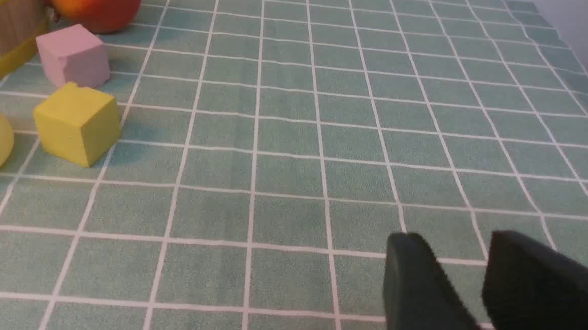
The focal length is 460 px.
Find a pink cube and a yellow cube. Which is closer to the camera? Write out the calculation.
Pink cube: at (72, 49), depth ≈ 33.2 cm
Yellow cube: at (76, 115), depth ≈ 28.0 cm
Compare the depths: 28.0 < 33.2
Closer to the camera: yellow cube
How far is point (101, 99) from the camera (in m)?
0.293
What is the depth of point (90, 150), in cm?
29.1
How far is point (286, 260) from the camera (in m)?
0.261
